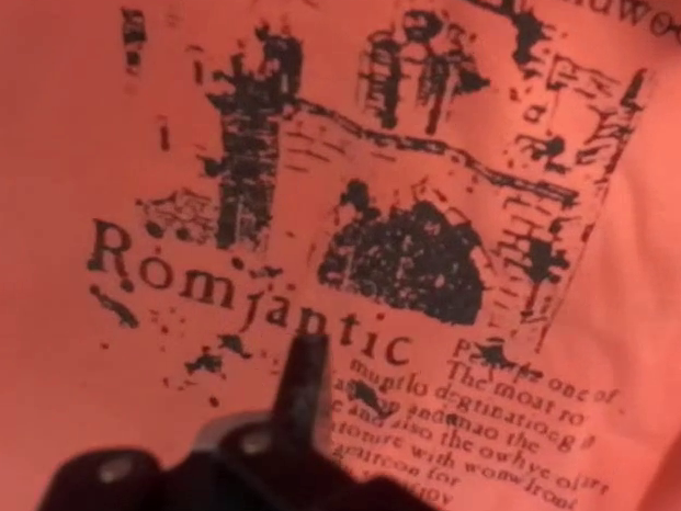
Question: What's the distance to point (518, 301) from the camera position? I need it in centimetres.
Answer: About 23.6 centimetres from the camera.

Question: Find the depth of point (69, 363). I need it in centimetres.
Answer: Depth: 27.5 centimetres.

Question: how far apart point (149, 173) and point (518, 301)
I need it in centimetres.
Answer: Somewhere around 11.3 centimetres.

Question: Is the separation between point (416, 508) and the camera under 20 centimetres? Yes or no?
Answer: yes

Question: what's the real distance point (630, 378) to point (416, 508)
I need it in centimetres.
Answer: Close to 17.1 centimetres.

Question: Find the distance between point (630, 378) and the camera. I need it in centimetres.
Answer: It's roughly 24.5 centimetres from the lens.

